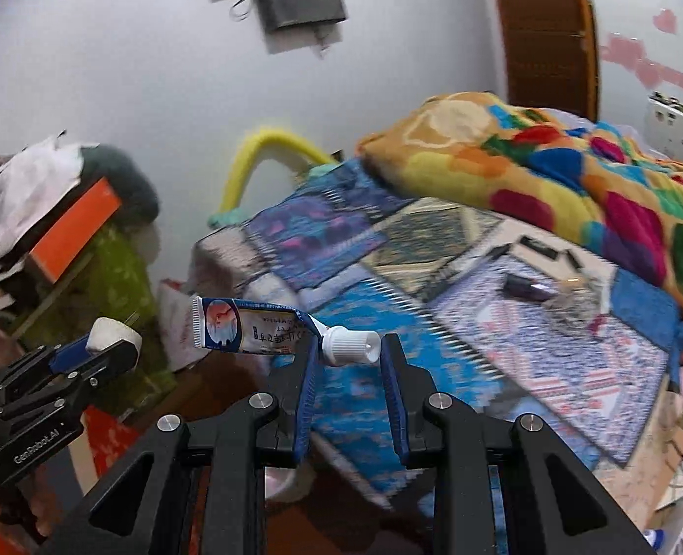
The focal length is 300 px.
<question>Is the distance from the camera to the surface at (341, 444) smaller than the distance from the camera to the toothpaste tube seen at (251, 332)?</question>
<answer>Nope.</answer>
<question>How far would I have to move to get from the surface at (238, 380) to the toothpaste tube seen at (251, 332) in a straight line?</question>
<answer>Estimated: 0.885 m.</answer>
<question>What's the depth to the surface at (425, 354)?</question>
<answer>Close to 0.328 m.</answer>
<question>Given the surface at (497, 244) and the surface at (518, 134), return the one farther from the camera.</question>
<answer>Probably the surface at (518, 134).</answer>
<question>Say the depth of the surface at (238, 380).</question>
<answer>Close to 0.912 m.</answer>
<question>Which one is deeper in the image, the surface at (323, 119) or the surface at (396, 461)?</question>
<answer>The surface at (323, 119) is more distant.</answer>
<question>How far is the surface at (323, 119) from the surface at (425, 354)?</question>
<answer>Best guess: 1.315 m.</answer>
<question>Between the surface at (518, 134) and the surface at (396, 461), what's the distance?</question>
<answer>It's about 0.795 m.</answer>
